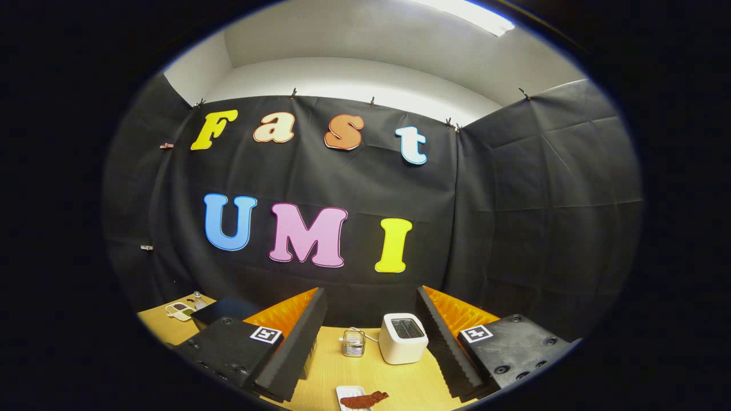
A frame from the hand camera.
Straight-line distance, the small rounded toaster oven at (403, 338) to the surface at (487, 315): 47.9 cm.
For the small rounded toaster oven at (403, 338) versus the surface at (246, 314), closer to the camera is the small rounded toaster oven at (403, 338).
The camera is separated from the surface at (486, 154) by 81.4 cm.
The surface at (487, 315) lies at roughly 7.8 cm from the camera.
